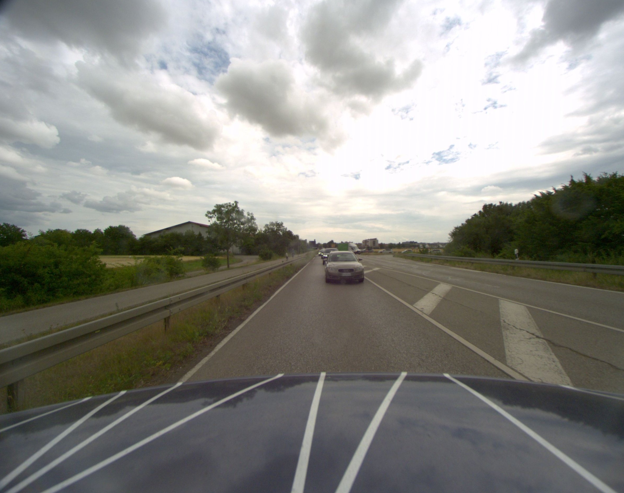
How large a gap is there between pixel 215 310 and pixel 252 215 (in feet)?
66.9

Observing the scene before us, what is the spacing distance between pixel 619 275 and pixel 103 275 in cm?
1921

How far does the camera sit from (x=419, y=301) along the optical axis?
7164mm

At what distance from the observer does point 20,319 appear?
22.3 ft

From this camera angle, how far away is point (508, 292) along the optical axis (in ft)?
26.3

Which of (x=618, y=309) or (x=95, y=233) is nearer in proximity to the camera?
(x=618, y=309)

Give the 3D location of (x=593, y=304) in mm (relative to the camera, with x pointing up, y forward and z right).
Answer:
(-1574, 6096, 7705)

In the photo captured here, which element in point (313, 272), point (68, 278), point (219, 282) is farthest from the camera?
point (313, 272)

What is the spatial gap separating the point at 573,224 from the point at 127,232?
78817 mm

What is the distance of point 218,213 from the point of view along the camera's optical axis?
23855 millimetres

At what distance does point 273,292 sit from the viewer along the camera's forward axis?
9177mm

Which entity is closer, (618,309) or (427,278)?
(618,309)

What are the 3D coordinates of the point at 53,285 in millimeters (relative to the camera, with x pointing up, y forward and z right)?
(-1351, 8725, -8891)

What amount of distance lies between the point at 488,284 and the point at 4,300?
1705 cm

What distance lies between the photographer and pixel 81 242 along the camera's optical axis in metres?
62.8

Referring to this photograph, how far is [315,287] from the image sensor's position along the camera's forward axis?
10.6 m

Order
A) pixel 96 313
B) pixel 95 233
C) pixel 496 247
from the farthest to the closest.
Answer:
pixel 95 233 > pixel 496 247 > pixel 96 313

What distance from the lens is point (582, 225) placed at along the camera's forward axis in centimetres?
1455

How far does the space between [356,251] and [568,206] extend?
4843 cm

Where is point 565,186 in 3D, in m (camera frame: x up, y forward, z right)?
(4.41, 16.77, 18.72)

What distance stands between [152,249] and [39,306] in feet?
203

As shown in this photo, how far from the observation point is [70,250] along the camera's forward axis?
9446 mm
